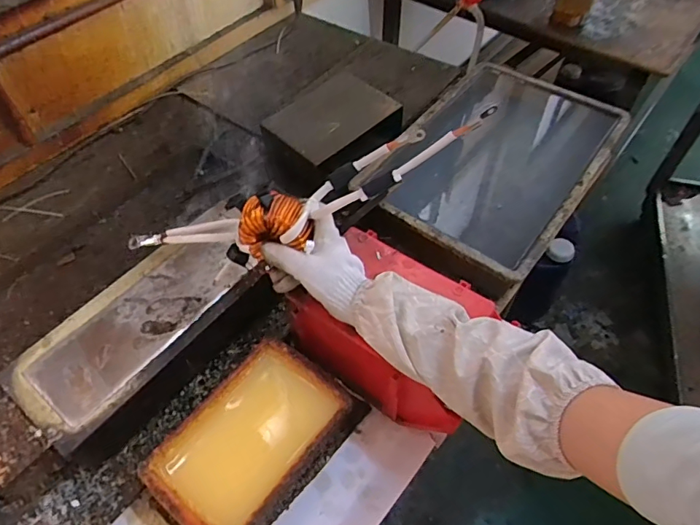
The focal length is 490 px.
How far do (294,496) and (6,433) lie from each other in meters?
0.312

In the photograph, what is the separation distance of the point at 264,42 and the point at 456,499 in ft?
3.922

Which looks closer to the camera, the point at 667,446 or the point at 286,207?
the point at 667,446

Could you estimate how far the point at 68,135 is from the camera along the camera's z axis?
908mm

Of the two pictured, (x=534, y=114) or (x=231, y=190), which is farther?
(x=534, y=114)

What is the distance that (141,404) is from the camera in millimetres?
589

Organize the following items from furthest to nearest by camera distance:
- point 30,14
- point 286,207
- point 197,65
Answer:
point 197,65 → point 30,14 → point 286,207

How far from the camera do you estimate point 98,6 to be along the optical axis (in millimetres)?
856

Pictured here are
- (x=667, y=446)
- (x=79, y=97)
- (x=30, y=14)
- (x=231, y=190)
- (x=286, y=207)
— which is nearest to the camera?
(x=667, y=446)

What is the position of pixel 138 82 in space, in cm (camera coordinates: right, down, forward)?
(-42.3, -36.0, 97.5)

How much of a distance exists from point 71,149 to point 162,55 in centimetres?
26.5

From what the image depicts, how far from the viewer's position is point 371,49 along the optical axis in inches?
43.68

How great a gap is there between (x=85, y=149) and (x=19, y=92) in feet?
0.433

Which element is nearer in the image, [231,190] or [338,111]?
[231,190]

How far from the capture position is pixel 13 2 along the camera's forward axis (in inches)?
29.86

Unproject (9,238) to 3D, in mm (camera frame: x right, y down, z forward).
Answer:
(-538, -37, 772)

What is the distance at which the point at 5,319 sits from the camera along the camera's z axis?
67.5 cm

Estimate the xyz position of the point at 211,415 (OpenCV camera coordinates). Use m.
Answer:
(-0.152, 0.167, 0.534)

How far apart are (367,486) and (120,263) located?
0.477m

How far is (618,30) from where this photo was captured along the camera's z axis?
1.290 metres

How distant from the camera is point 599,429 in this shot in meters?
0.349

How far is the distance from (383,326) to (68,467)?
400mm

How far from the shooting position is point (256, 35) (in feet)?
3.729
